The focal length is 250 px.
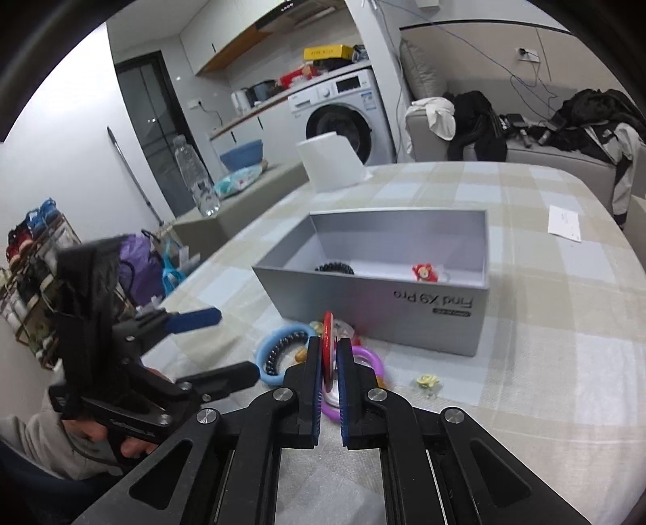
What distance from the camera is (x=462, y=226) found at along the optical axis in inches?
7.39

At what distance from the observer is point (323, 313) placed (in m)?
0.200

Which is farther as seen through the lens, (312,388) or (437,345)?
(437,345)

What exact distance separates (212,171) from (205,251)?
1.993m

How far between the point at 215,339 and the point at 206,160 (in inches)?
96.69

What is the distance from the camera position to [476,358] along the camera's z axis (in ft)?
0.482

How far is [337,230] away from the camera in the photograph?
0.263 meters

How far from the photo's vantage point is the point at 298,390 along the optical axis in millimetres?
81

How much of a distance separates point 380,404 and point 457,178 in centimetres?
45.7

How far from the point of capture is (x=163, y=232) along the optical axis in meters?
1.015

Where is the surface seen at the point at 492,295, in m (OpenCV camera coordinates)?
(0.140, 0.013, 0.182)

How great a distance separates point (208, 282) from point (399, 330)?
0.311 meters

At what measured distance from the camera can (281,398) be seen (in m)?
0.075

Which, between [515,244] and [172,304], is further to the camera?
[172,304]

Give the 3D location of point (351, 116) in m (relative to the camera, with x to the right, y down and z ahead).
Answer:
(0.118, -0.928, 1.189)

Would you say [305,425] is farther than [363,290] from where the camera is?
No

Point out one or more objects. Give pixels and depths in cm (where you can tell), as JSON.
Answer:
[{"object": "red charm", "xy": [424, 273], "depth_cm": 20.2}, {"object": "little yellow flower", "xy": [427, 381], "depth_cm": 14.3}, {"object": "dark beaded band", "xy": [335, 267]}]

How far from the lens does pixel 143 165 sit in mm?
1106
